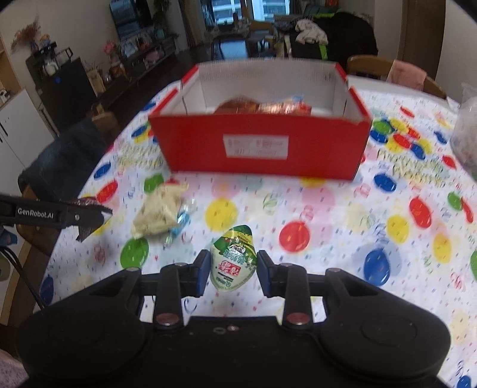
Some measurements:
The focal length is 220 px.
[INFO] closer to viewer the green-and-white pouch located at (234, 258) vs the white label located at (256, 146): green-and-white pouch
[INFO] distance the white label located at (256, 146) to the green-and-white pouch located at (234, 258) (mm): 171
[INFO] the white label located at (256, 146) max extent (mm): 81
